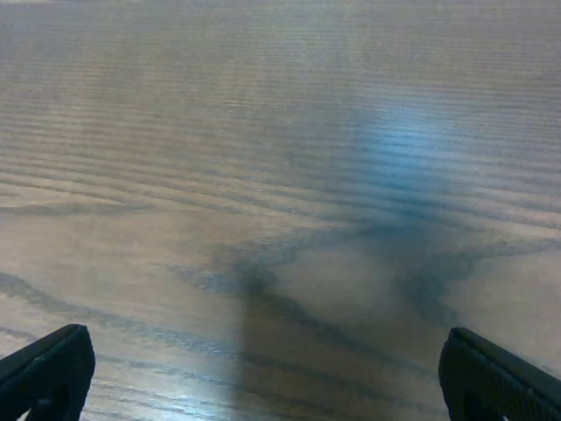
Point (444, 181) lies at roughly 0.222 meters from the camera.
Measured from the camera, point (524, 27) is 0.261 meters away.
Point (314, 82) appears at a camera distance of 0.258 meters.
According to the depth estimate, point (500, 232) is 0.209 meters from the camera.
